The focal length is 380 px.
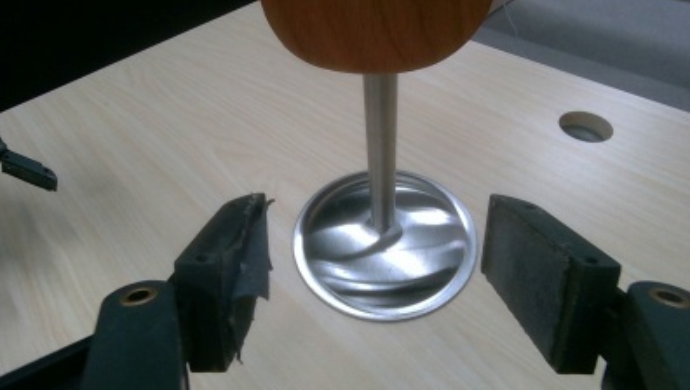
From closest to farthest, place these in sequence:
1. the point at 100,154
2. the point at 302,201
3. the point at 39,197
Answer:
the point at 302,201
the point at 39,197
the point at 100,154

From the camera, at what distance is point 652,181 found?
33.2 centimetres

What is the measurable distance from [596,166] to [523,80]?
145 millimetres

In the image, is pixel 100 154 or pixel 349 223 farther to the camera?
pixel 100 154

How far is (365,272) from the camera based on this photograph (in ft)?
0.937

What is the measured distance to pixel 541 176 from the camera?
0.344 m

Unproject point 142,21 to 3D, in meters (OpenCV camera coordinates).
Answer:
(-0.548, -0.468, 1.005)

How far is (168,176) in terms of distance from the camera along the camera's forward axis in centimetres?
37.6

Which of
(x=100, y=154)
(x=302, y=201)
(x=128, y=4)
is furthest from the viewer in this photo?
(x=128, y=4)

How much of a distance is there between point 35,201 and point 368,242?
33.1 centimetres

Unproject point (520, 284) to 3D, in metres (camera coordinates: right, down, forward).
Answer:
(0.040, 0.020, 0.085)

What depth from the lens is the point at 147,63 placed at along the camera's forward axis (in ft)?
1.759

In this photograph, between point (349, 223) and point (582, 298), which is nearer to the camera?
point (582, 298)

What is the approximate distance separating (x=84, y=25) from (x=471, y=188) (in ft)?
3.338

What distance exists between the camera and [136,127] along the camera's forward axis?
435mm

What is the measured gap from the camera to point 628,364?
2.52 inches

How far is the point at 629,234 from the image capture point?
29.9cm

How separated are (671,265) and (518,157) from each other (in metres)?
0.142

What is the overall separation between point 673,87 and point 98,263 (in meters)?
1.914

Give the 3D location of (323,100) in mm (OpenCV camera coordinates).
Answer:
(-26, -111, 444)

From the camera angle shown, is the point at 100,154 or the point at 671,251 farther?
the point at 100,154

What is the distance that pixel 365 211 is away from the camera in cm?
32.2

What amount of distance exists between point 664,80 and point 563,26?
0.529 m
